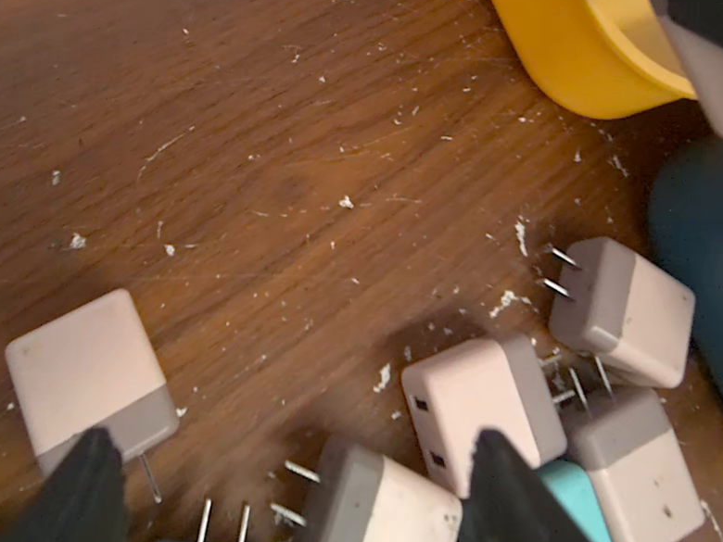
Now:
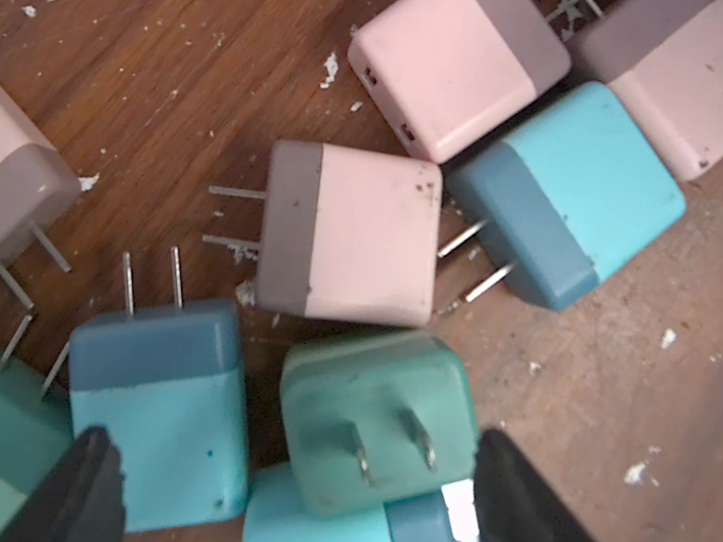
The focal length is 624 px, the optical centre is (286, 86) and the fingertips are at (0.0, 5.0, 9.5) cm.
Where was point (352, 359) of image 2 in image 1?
out of view
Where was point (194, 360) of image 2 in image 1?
out of view
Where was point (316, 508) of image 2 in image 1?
out of view
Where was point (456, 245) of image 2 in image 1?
out of view
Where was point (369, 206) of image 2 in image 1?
[408, 523]
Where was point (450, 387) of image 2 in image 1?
out of view
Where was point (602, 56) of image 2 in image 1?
[590, 451]
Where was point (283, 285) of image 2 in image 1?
out of view
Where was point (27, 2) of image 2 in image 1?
[170, 241]
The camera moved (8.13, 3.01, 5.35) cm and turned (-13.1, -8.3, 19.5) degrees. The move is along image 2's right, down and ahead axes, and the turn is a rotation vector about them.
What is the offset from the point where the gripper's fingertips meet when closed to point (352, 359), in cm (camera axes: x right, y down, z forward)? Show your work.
Match in image 1: out of view, so can't triangulate
Estimated depth ≈ 14.2 cm
Right of the camera ≈ 1.5 cm
Down from the camera ≈ 5.8 cm
From the fingertips = (right, down, depth) - fingertips = (1.5, 5.8, 14.2) - (0.0, 5.0, 9.5) = (1.5, 0.8, 4.7) cm
Between the fingers? no
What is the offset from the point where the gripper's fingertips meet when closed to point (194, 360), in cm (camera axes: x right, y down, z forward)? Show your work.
Match in image 1: out of view, so can't triangulate
Estimated depth ≈ 15.0 cm
Right of the camera ≈ -2.2 cm
Down from the camera ≈ 6.1 cm
From the fingertips = (right, down, depth) - fingertips = (-2.2, 6.1, 15.0) - (0.0, 5.0, 9.5) = (-2.2, 1.1, 5.5) cm
Between the fingers? no
